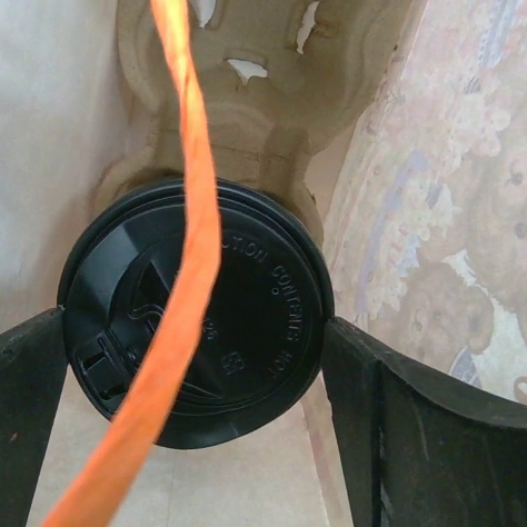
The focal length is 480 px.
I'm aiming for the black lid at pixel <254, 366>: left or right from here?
Right
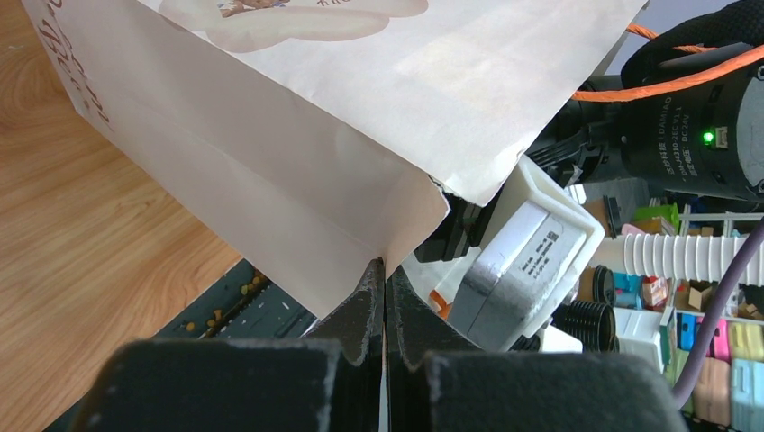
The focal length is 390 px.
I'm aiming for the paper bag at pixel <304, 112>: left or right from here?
Left
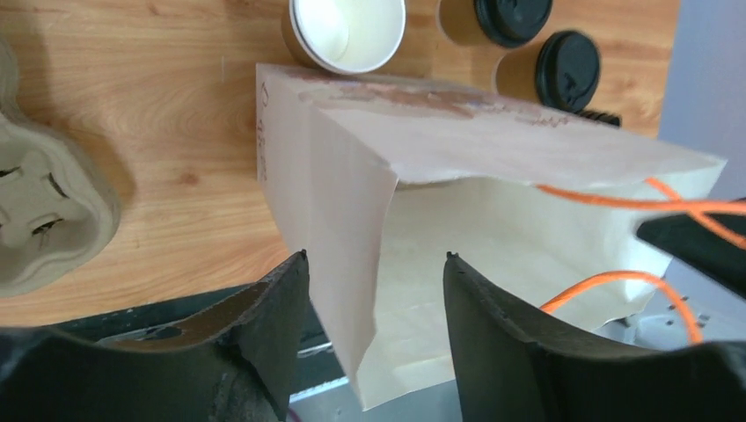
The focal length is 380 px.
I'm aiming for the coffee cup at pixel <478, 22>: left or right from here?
Right
